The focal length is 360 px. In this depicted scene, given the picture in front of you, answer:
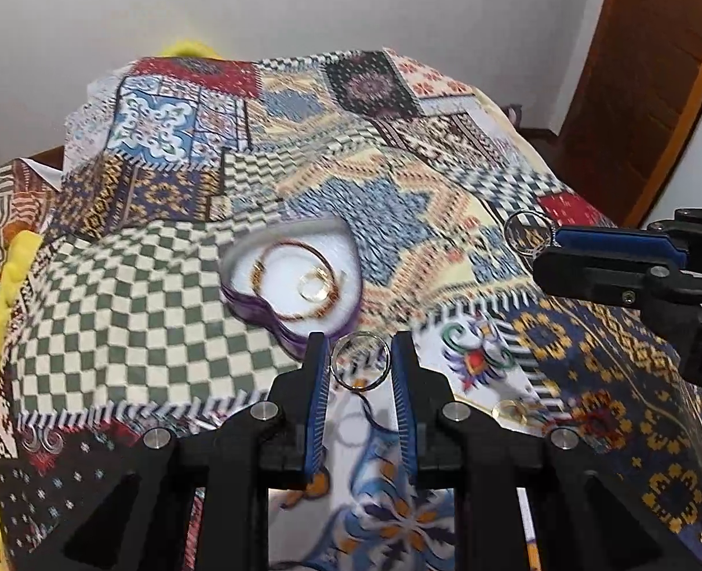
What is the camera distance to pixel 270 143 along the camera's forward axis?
1.543ft

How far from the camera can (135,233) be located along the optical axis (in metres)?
0.289

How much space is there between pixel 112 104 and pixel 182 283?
360 mm

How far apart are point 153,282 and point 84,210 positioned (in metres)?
0.177

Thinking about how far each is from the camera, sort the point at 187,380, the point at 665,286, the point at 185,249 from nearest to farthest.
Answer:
1. the point at 665,286
2. the point at 187,380
3. the point at 185,249

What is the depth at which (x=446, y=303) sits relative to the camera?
0.720 feet

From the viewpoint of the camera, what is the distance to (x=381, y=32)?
3.848ft

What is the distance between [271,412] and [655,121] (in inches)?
79.46

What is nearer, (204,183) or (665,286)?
(665,286)

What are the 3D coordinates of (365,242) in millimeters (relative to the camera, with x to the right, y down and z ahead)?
(12, -35, 285)

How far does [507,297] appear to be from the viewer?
0.759 feet

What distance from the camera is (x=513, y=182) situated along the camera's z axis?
0.360 metres

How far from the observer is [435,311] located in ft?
0.711

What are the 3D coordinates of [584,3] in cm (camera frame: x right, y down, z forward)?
(130.8, -154.0, 118.5)

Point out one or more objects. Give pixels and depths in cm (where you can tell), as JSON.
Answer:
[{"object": "patchwork bedspread", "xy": [141, 309], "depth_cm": 23.3}, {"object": "thin ring", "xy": [361, 361]}]

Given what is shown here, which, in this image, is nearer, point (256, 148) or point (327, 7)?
point (256, 148)

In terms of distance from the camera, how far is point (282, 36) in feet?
3.529

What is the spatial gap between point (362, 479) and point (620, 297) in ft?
0.471
